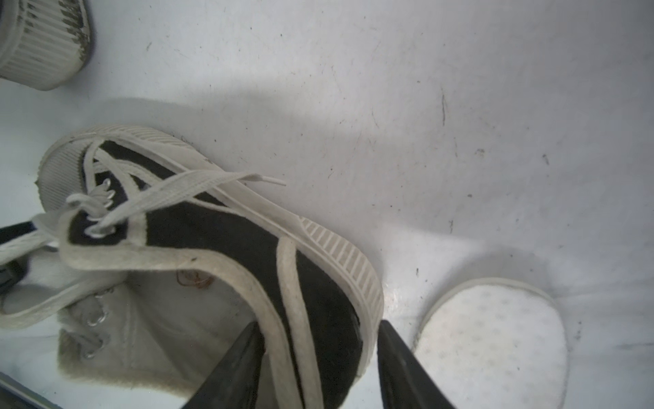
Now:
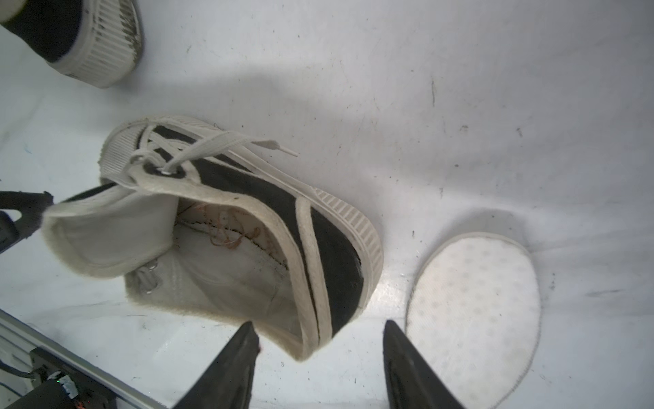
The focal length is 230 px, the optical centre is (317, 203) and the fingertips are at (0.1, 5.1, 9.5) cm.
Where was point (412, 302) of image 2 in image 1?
[416, 352]
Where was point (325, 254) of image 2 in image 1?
[316, 319]
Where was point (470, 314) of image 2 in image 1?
[482, 365]
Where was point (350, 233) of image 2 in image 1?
[346, 283]
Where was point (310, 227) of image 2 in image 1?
[296, 285]
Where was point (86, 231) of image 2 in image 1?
out of view
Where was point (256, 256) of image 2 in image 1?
[232, 298]
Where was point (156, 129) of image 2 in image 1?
[104, 146]
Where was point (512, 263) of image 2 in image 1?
[536, 315]
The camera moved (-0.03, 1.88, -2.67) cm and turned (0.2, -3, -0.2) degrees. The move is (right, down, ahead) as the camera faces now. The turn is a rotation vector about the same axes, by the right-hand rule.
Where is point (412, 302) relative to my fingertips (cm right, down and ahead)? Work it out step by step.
In image 1: (416, 352)
Lens distortion: small
Corrected for the turn = (416, 352) rotated by (-0.2, 3, 0.2) degrees = (430, 357)
Shift in y = 357 - 302 = 55 px
Pixels from centre = 357 - 203 = 154 px
Depth = (focal length * move down - pixels from centre * move ahead) / shift = (230 * 1.88 - 154 * (-2.67)) / 55 = (432.4 - (-411.18)) / 55 = 843.58 / 55 = 15.3 cm
Right of the camera ~ 6.3 cm
Down from the camera ~ 6.1 cm
Offset = (right, down, depth) - fingertips = (6.3, 6.1, 15.3) - (0.1, 5.1, 9.5) = (6.2, 1.0, 5.8) cm
Between the fingers? no
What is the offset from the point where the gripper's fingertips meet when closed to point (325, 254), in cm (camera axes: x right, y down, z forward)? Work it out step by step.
In image 1: (316, 319)
Lens distortion: small
Corrected for the turn = (316, 319) rotated by (-0.2, 3, 0.2) degrees = (328, 320)
Shift in y = 320 - 254 = 66 px
Pixels from centre = 320 - 203 = 117 px
Depth = (focal length * move down - pixels from centre * move ahead) / shift = (230 * 1.88 - 117 * (-2.67)) / 66 = (432.4 - (-312.39)) / 66 = 744.79 / 66 = 11.3 cm
Right of the camera ~ 0.4 cm
Down from the camera ~ 2.3 cm
Offset = (right, down, depth) - fingertips = (0.4, 2.3, 11.3) - (0.1, 5.1, 9.5) = (0.3, -2.8, 1.8) cm
Between the fingers? no
